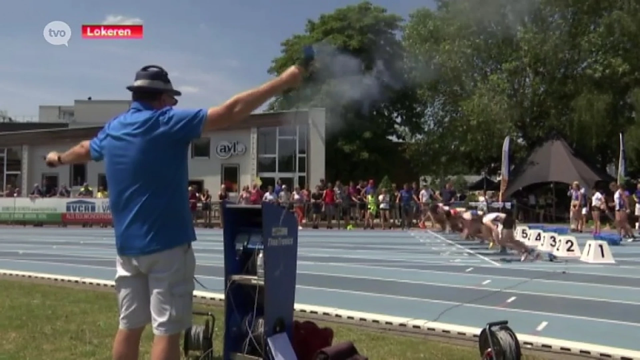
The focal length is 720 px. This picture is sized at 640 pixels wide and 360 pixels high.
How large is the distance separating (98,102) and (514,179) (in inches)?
1234

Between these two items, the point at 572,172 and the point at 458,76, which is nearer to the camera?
the point at 572,172

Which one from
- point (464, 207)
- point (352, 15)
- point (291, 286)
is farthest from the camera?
point (352, 15)

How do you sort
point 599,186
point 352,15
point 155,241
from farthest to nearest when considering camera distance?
point 352,15, point 599,186, point 155,241

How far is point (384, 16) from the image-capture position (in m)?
44.4

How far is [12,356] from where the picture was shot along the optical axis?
5414 millimetres

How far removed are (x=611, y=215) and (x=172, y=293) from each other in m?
25.3

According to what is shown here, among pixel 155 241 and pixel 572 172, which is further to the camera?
pixel 572 172

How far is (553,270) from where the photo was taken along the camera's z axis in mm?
11680

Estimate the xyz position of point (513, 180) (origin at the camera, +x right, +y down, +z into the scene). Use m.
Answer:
(8.59, 0.04, 31.78)

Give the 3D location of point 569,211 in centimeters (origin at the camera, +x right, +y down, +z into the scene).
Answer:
(1099, 140, 3153)

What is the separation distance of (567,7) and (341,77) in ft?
42.6

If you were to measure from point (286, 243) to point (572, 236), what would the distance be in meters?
10.9

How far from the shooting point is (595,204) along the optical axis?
2198cm

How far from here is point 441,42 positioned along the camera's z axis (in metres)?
40.9

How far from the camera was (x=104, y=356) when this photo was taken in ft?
17.9

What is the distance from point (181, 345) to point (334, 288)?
4296 mm

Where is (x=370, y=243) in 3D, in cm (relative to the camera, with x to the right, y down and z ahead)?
(128, 159, 1797)

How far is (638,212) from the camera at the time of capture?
75.9 feet

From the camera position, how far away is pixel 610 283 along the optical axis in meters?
10.4

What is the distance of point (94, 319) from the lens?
684 cm

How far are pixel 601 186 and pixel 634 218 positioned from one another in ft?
12.9

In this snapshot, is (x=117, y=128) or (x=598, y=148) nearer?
(x=117, y=128)
